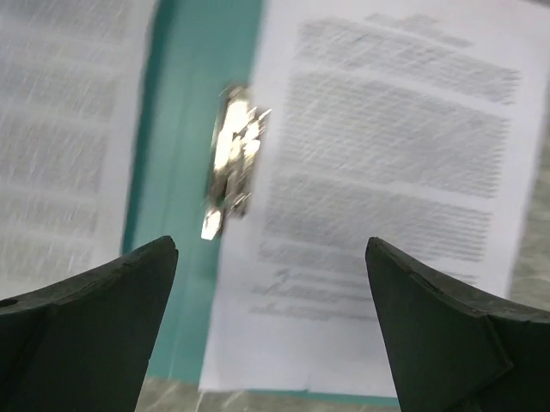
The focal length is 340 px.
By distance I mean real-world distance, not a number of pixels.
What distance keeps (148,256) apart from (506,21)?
28.8 cm

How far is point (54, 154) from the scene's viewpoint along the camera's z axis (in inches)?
8.25

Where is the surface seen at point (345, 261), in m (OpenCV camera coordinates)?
(0.045, 0.040, 0.237)

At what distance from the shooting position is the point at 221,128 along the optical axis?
222 mm

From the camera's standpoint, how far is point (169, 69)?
21.6 centimetres

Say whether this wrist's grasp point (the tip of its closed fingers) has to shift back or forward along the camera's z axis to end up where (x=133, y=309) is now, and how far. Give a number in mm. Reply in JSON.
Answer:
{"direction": "back", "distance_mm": 42}

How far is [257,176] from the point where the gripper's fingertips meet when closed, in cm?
8.6

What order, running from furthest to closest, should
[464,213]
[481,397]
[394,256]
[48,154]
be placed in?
1. [464,213]
2. [48,154]
3. [394,256]
4. [481,397]

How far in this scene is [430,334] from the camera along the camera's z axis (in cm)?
8.5

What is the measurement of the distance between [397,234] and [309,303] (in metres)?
0.079

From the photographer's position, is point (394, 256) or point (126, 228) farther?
point (126, 228)

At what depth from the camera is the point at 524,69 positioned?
248mm

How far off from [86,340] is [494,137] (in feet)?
0.906

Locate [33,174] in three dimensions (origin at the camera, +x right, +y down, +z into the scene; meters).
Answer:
(-0.155, -0.019, 0.209)

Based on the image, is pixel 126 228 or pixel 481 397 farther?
pixel 126 228

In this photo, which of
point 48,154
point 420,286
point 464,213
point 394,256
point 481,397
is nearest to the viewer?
point 481,397

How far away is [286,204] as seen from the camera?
0.230 metres

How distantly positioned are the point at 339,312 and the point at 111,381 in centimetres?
17.2

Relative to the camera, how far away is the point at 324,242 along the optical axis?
0.234 meters

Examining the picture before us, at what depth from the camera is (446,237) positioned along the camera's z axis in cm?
24.7

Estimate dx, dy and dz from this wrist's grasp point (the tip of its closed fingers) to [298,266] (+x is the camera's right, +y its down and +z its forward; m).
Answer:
(0.017, 0.024, 0.084)

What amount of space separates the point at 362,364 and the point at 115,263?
0.201 metres

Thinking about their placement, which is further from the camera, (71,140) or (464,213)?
(464,213)

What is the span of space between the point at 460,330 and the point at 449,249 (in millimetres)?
198

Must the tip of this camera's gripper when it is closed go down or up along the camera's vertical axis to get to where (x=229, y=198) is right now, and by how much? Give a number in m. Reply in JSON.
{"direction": "up", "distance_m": 0.022}

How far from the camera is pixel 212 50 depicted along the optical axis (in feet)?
0.718

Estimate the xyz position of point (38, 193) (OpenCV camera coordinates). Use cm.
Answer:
(-15.3, -0.7, 21.0)
